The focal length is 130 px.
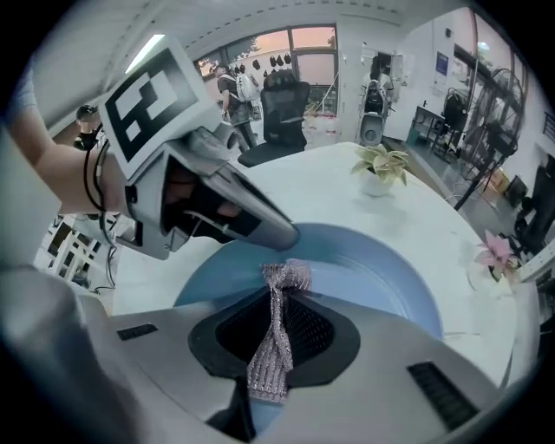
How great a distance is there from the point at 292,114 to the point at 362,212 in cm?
123.1

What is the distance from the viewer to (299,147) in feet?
3.56

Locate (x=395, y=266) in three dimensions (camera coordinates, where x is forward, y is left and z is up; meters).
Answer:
(0.095, -0.109, -0.040)

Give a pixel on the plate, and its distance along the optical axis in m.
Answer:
(372, 278), 0.110 m

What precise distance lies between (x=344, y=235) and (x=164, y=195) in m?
0.15

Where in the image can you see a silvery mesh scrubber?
[272,334]

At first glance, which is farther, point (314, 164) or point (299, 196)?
point (314, 164)

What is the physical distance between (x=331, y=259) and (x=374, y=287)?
5.3 centimetres

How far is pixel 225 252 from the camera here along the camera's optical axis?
0.417 ft

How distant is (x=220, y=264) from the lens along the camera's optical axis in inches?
4.97

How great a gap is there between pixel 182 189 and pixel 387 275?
0.605 ft

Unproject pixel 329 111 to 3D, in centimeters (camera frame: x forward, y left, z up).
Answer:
(212.4, -106.9, 234.3)

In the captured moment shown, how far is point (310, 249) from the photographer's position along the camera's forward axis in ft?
0.45

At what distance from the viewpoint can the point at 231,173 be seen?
10.6cm

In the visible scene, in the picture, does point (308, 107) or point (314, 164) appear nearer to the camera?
point (314, 164)

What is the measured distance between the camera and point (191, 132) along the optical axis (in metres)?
0.06

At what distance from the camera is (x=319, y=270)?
0.430 feet

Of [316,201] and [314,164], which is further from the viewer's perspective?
[314,164]

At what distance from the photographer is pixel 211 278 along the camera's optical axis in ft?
0.40
